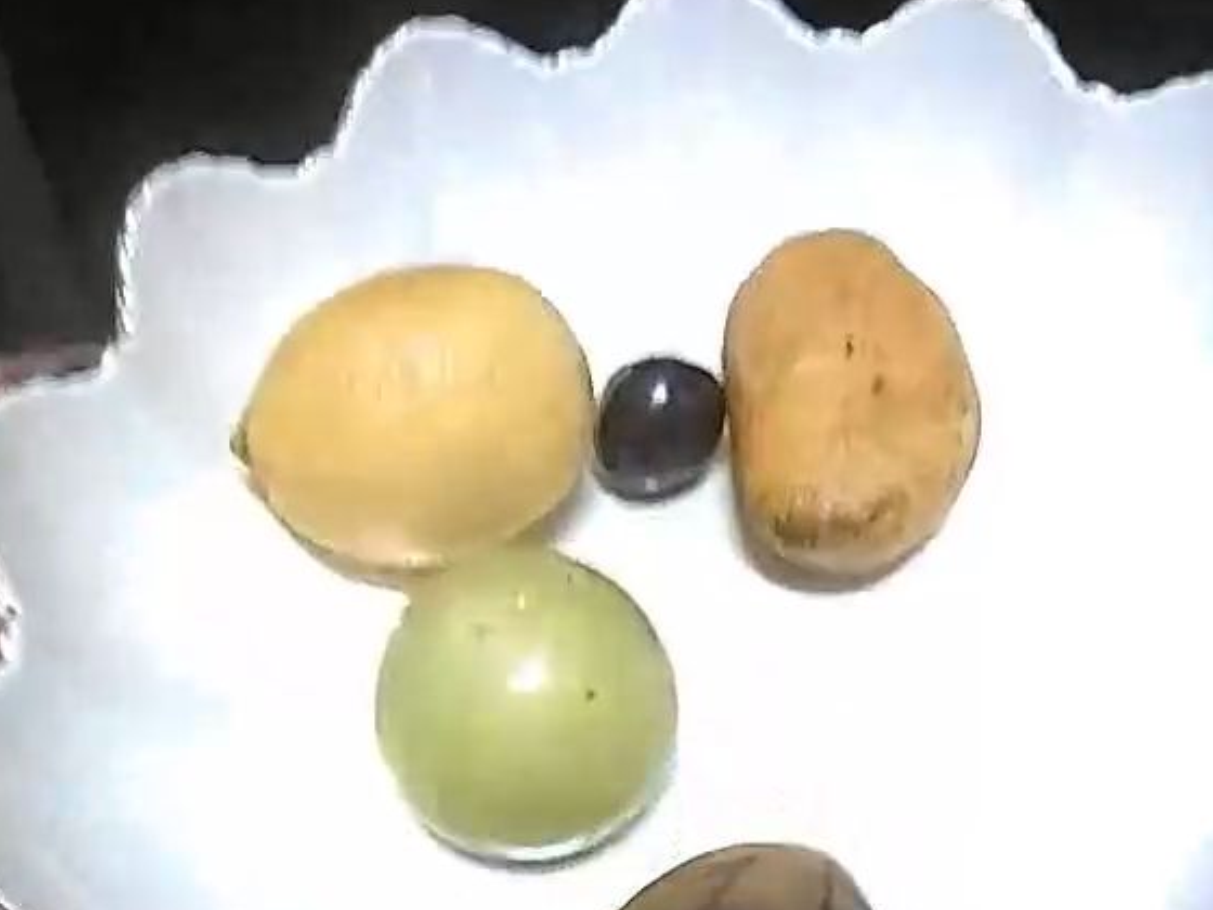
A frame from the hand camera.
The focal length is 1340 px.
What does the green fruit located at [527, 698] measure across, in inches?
~1.8in
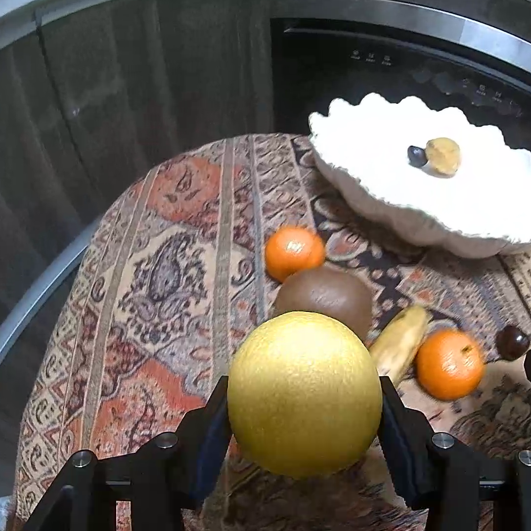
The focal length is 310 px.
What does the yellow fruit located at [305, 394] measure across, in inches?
~1.9in
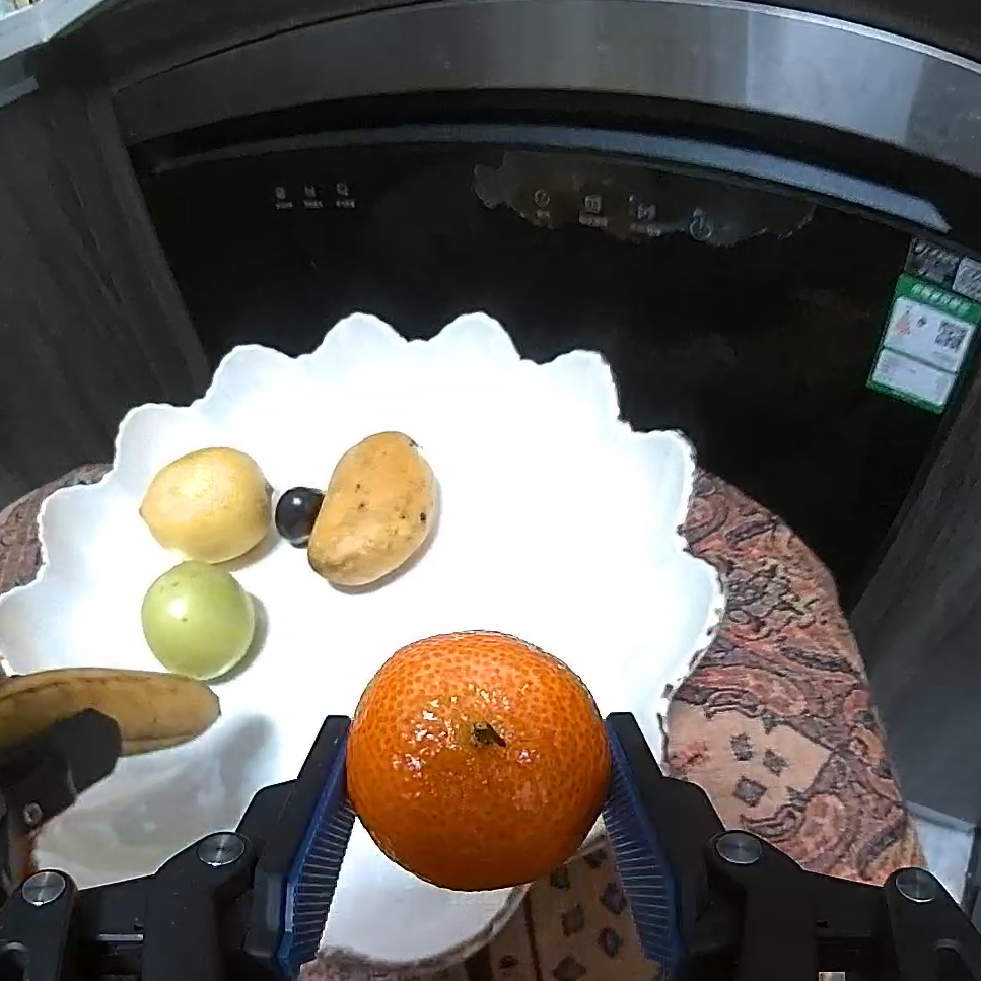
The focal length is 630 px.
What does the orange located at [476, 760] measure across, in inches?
~1.7in
